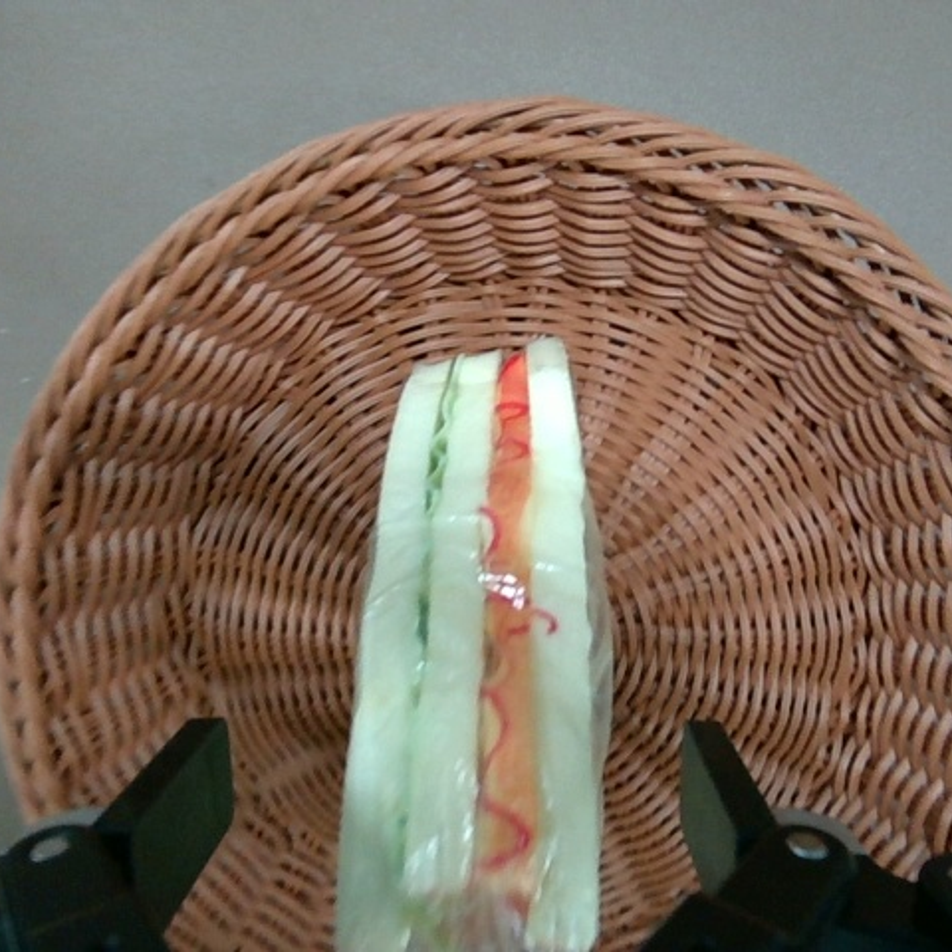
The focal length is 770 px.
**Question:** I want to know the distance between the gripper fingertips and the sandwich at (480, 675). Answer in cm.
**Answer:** 1.7 cm

